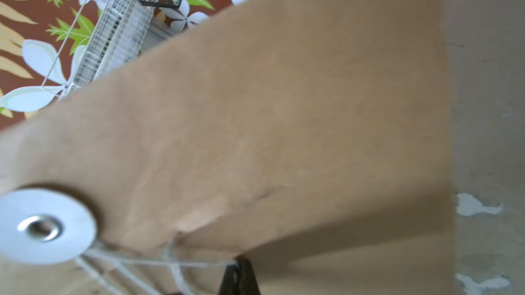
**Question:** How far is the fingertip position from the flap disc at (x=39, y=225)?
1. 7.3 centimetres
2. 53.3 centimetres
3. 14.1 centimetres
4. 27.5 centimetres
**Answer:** 1. 7.3 centimetres

